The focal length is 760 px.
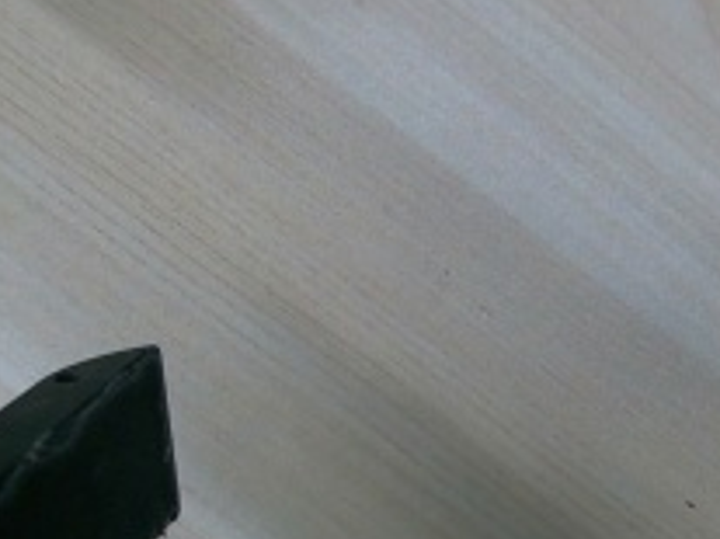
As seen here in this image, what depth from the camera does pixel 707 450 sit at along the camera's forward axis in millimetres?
137

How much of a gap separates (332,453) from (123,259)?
0.053m

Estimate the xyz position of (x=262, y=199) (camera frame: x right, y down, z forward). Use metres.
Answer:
(-0.018, -0.013, 0.150)

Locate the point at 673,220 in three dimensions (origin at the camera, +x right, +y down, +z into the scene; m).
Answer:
(0.063, -0.010, 0.147)

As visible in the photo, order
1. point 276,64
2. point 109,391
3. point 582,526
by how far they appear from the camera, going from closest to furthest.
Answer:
point 109,391 → point 582,526 → point 276,64

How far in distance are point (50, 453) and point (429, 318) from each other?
0.085 meters

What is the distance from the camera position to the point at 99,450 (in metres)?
0.078

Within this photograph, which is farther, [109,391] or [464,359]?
[464,359]

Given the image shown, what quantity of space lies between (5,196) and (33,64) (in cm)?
2.6

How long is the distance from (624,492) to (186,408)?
8.3 cm

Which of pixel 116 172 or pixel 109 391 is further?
pixel 116 172

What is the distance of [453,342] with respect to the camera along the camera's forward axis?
0.143 meters

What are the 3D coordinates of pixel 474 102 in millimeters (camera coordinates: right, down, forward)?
(23, -33, 153)

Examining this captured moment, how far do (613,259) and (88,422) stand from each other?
0.104m

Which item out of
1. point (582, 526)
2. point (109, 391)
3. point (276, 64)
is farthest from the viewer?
point (276, 64)

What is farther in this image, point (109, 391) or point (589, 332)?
point (589, 332)

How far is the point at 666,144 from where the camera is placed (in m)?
0.150

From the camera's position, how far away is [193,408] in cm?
14.3

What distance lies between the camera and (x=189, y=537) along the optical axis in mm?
138

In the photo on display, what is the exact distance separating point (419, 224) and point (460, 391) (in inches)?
1.31

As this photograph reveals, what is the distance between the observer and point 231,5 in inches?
6.24

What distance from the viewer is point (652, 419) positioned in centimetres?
13.9

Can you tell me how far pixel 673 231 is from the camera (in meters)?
0.146
